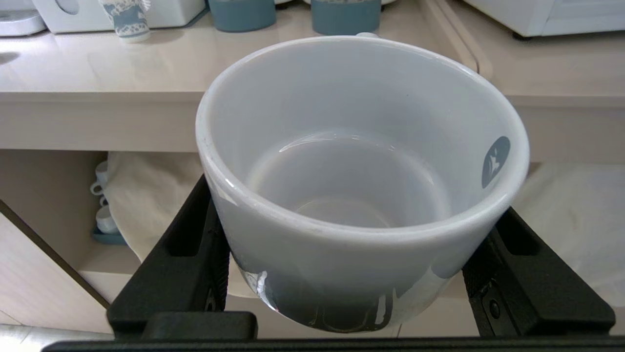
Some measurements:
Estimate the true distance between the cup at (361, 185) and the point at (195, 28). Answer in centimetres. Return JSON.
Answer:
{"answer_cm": 58.9}
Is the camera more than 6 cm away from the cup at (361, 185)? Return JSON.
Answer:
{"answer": true}
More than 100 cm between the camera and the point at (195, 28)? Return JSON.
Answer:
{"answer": false}
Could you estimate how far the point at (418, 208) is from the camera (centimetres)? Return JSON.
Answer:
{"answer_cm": 12.3}
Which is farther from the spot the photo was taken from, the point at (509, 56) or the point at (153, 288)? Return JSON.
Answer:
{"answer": "point at (509, 56)"}
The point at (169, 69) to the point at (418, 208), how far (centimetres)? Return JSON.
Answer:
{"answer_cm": 44.6}
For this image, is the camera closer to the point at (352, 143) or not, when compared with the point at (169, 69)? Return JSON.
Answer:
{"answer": true}
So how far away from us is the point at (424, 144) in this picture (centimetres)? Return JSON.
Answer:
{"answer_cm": 12.2}
